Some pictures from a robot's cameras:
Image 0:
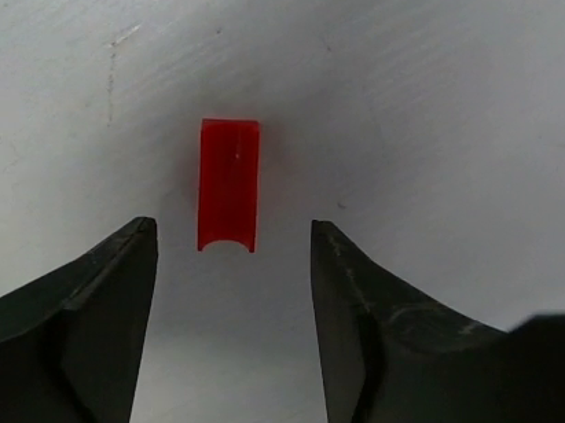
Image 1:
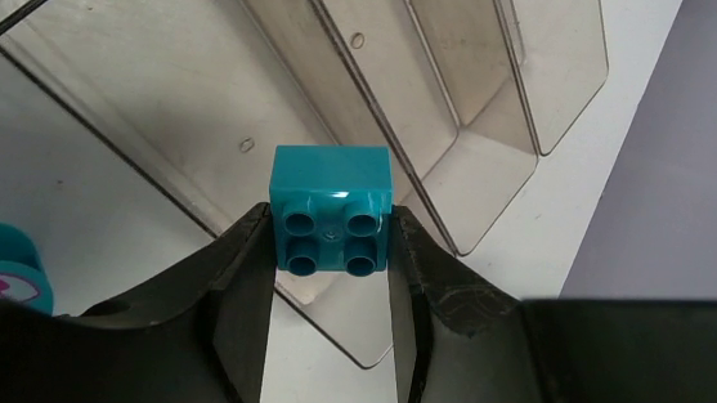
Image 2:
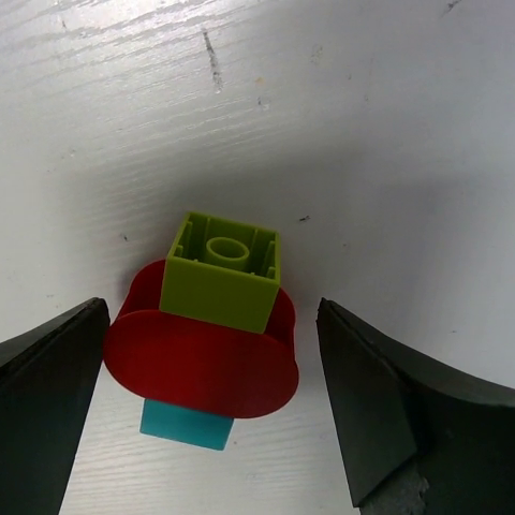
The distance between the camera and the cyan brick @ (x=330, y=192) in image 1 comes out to 12.7 cm.
